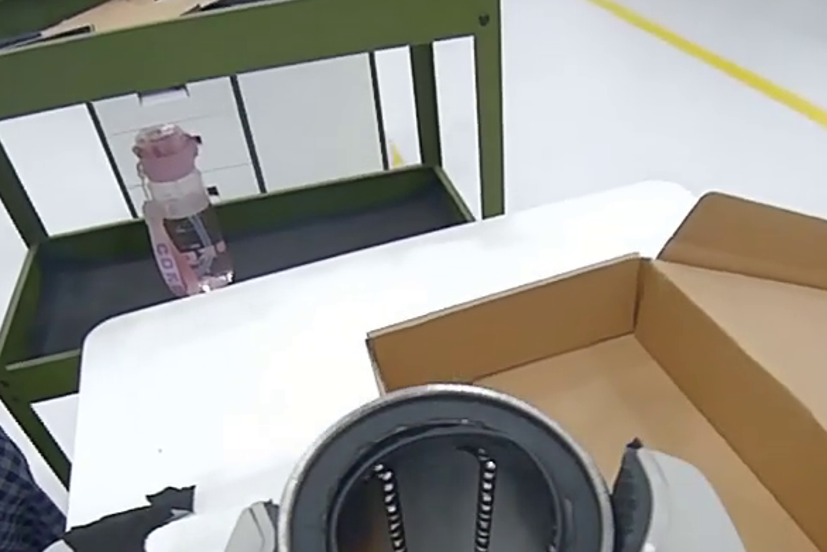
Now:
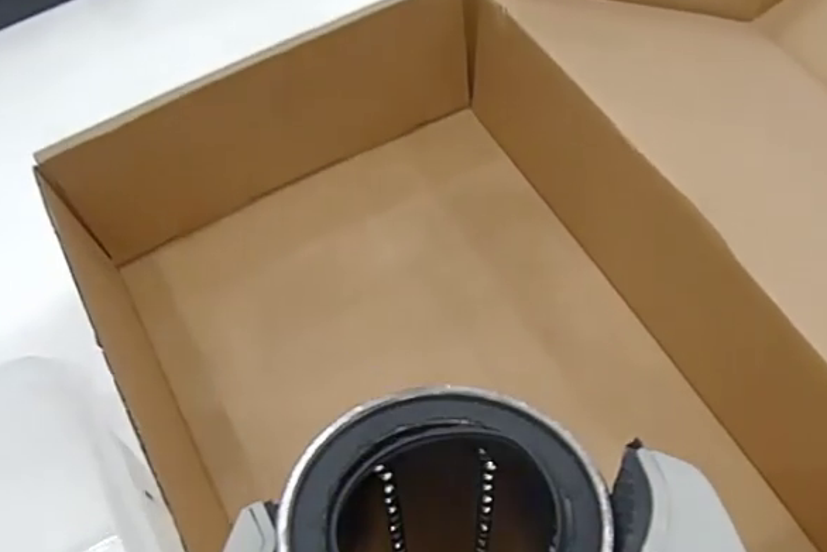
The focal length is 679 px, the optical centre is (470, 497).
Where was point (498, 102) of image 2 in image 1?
[654, 330]
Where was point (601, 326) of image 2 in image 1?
[723, 473]
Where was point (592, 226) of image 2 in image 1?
[718, 408]
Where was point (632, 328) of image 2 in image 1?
[746, 475]
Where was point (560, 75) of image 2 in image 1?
[703, 314]
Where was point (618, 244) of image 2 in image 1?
[737, 419]
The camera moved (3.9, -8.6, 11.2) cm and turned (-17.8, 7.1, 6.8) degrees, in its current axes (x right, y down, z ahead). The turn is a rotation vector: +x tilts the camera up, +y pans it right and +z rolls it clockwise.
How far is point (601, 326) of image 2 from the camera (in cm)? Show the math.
Same point in image 1: (723, 473)
Lens distortion: small
With the camera's turn undone = (723, 473) rotated by (17.8, -7.1, -6.8) degrees = (627, 231)
Parallax in y = 231 - 326 = -95 px
Pixels from centre = 231 - 497 = -266 px
Depth = (focal length * move down - pixels from centre * move ahead) / parallax = (679 * (-8.6) - (-266) * 11.2) / (-95) = (-5839.4 - (-2979.2)) / (-95) = -2860.2 / (-95) = 30.1 cm
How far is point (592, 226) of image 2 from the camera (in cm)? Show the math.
Same point in image 1: (718, 408)
Lens distortion: small
With the camera's turn undone = (718, 408) rotated by (17.8, -7.1, -6.8) degrees = (620, 158)
Parallax in y = 158 - 226 = -68 px
Pixels from centre = 158 - 497 = -339 px
Depth = (focal length * move down - pixels from centre * move ahead) / parallax = (679 * (-8.6) - (-339) * 11.2) / (-68) = (-5839.4 - (-3796.8)) / (-68) = -2042.6 / (-68) = 30.0 cm
